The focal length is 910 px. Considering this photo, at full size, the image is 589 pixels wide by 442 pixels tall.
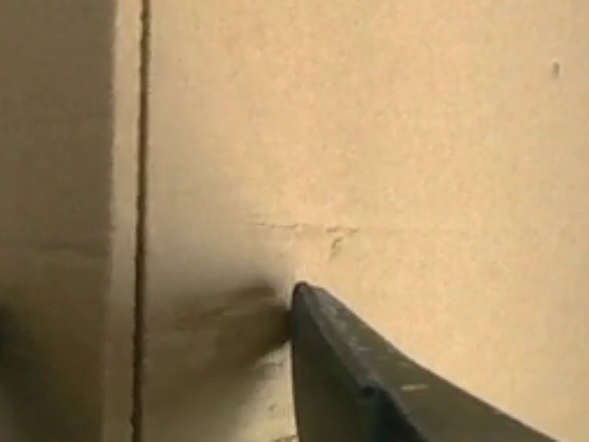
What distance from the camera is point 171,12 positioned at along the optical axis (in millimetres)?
128

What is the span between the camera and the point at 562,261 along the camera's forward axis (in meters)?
0.22

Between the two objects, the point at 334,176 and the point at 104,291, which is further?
the point at 334,176

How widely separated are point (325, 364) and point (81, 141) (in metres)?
0.05

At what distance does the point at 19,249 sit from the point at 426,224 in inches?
3.12

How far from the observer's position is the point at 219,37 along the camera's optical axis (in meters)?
0.14

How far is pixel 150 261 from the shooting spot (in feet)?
0.42

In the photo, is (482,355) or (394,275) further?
(482,355)

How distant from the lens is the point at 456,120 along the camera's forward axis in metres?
0.18

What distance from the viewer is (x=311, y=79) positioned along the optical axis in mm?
151

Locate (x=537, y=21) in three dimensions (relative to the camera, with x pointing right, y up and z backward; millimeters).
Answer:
(52, 44, -207)

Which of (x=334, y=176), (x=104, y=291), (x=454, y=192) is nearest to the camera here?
(x=104, y=291)

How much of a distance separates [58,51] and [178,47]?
1.8cm

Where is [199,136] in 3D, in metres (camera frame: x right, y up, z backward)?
(-0.014, 0.012, -0.132)

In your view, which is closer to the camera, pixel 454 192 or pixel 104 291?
pixel 104 291

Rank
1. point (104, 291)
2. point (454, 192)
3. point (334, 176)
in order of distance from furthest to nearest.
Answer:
point (454, 192), point (334, 176), point (104, 291)

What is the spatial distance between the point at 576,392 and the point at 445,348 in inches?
2.33

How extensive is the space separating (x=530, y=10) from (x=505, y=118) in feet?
0.09

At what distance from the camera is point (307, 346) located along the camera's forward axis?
0.14 metres

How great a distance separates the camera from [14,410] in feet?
0.45

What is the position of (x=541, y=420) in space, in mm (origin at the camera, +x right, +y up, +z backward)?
(55, -45, -215)

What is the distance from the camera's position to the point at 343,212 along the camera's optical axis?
0.520 feet
